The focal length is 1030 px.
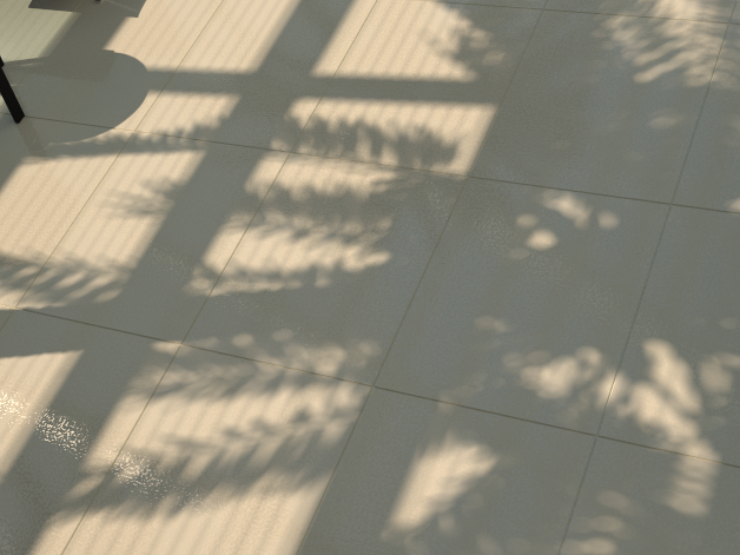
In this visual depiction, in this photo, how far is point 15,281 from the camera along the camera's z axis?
4463 mm

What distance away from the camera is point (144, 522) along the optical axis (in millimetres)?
3527

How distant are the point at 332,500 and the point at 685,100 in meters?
2.35

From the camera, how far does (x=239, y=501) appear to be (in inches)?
139

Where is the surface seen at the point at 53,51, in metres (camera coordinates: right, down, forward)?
(-1.66, -1.17, 5.59)

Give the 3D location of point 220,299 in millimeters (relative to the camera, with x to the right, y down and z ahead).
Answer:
(-608, 89, 4222)

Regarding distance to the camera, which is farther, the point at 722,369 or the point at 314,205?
the point at 314,205

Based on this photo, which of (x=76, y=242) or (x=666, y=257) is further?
(x=76, y=242)

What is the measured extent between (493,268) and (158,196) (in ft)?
5.15

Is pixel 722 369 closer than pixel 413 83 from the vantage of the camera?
Yes

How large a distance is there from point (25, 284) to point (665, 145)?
2.74m

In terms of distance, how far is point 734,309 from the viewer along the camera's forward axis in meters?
3.85

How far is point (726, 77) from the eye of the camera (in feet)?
15.4

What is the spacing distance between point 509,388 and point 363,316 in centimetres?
66

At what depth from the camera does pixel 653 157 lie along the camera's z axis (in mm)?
4435

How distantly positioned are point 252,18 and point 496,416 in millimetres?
2778

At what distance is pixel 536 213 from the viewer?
4.31m

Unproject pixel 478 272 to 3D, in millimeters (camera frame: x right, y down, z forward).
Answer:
(422, -11, 4131)

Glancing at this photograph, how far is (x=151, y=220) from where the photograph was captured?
15.1 ft

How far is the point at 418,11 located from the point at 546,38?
0.66 meters

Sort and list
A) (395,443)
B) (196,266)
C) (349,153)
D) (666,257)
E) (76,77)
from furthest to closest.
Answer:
(76,77), (349,153), (196,266), (666,257), (395,443)

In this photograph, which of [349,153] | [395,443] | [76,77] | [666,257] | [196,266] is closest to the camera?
[395,443]

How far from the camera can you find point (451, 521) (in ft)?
11.1
